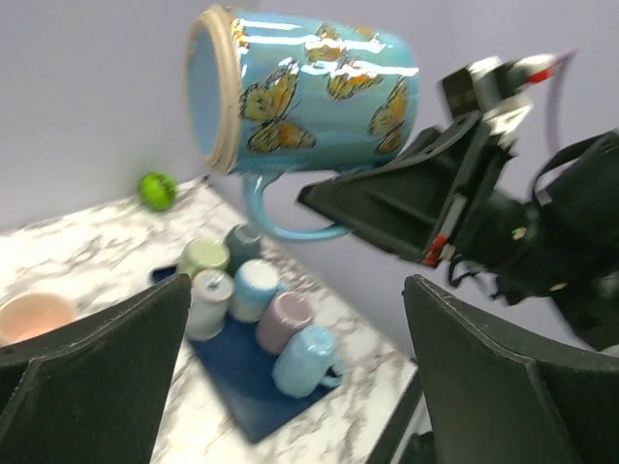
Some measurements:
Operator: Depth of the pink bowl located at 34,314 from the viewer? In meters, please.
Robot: About 0.519 meters from the camera.
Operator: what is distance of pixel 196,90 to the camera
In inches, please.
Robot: About 8.4 inches from the camera.
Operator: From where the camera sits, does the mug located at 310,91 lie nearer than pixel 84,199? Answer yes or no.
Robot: Yes
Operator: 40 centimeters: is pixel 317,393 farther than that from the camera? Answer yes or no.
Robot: Yes
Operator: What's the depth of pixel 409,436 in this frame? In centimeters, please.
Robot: Somewhere near 67.8 centimeters.
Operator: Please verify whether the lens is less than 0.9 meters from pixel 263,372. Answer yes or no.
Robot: Yes
